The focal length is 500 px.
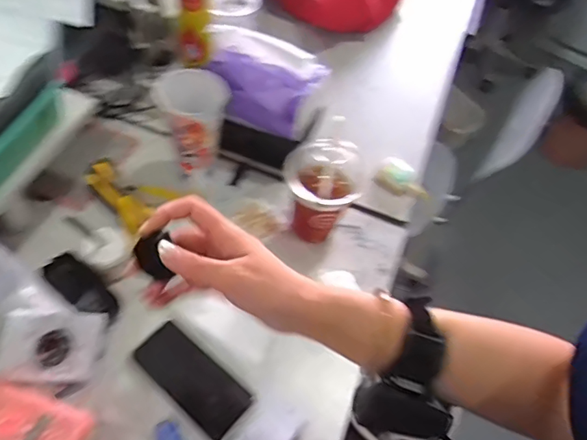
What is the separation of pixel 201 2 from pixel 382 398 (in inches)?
24.44

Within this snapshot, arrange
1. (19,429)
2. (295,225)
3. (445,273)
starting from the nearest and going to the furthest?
(19,429)
(295,225)
(445,273)

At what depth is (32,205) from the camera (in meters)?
0.675

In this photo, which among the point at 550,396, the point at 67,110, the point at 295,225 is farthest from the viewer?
the point at 295,225

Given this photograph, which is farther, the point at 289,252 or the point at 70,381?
the point at 289,252

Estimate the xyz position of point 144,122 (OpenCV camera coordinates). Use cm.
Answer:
(-24.1, -15.7, 80.7)

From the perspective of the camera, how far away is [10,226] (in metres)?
0.646

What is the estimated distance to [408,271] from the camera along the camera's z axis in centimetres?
164.0

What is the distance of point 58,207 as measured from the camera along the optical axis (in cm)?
68.4

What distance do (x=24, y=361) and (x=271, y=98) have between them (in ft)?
1.413

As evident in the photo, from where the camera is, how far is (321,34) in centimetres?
110.1

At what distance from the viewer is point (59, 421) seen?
47.6 cm

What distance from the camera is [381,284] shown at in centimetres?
70.9

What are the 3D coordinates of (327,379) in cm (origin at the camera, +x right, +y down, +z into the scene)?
(3.9, 18.2, 57.2)

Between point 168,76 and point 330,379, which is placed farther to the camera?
point 168,76

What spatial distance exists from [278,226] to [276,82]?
199mm

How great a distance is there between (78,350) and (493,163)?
1.678 metres

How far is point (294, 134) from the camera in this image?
70.5cm

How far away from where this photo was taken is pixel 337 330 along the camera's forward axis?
0.398 metres

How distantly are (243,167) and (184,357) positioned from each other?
1.029ft

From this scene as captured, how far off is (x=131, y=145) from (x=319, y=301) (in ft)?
1.680

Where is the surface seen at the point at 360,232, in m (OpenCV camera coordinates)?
(0.097, 0.018, 0.736)

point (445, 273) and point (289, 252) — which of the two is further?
point (445, 273)
